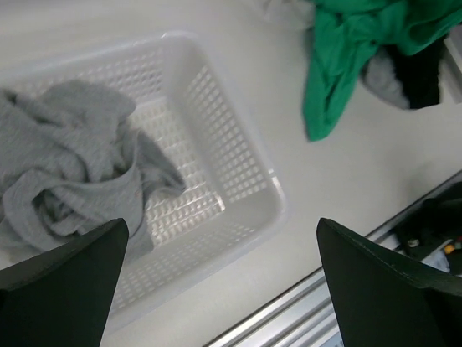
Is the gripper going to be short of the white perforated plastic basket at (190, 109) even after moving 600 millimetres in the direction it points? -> Nope
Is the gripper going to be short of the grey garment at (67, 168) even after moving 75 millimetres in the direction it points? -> Yep
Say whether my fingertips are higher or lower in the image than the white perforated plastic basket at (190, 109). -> Lower
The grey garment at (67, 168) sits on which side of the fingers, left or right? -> Left
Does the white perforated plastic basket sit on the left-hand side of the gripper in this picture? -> Yep
